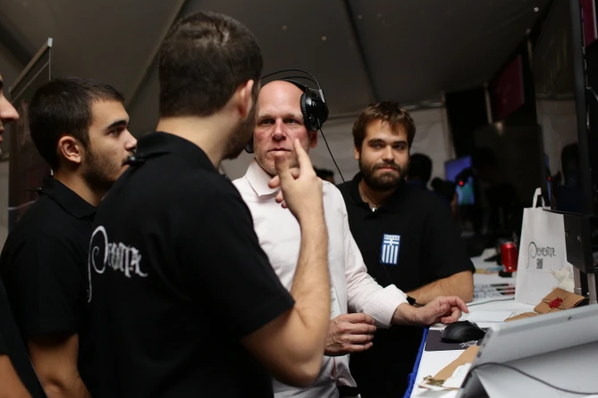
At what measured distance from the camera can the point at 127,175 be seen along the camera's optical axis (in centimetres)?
100

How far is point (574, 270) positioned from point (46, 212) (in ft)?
4.98

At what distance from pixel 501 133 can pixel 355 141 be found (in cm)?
448

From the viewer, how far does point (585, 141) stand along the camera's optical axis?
1.38 metres

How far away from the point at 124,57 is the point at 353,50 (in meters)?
2.15

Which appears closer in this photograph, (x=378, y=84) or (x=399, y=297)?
(x=399, y=297)

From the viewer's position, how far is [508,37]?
5881 millimetres

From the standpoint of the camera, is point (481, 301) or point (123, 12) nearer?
point (481, 301)

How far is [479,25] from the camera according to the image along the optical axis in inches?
219

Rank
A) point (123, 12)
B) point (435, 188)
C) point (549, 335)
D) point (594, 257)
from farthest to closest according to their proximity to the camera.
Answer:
1. point (435, 188)
2. point (123, 12)
3. point (594, 257)
4. point (549, 335)

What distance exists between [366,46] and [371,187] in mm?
3656

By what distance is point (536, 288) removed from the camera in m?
1.99

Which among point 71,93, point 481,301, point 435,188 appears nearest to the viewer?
point 71,93

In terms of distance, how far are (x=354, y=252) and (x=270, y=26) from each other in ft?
12.4

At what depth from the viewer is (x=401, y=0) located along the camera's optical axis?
5107mm

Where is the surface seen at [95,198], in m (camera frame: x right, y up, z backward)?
(-0.60, 0.00, -1.71)

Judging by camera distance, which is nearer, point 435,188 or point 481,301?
point 481,301

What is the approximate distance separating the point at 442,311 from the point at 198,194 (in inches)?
42.5

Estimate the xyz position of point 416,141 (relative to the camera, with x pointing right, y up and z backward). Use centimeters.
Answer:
(131, 64, -635)

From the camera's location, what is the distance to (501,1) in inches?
205

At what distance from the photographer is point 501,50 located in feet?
20.1

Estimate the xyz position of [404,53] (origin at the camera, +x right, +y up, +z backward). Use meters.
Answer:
(1.07, 1.47, -5.80)

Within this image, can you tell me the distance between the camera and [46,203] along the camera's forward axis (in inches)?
59.4
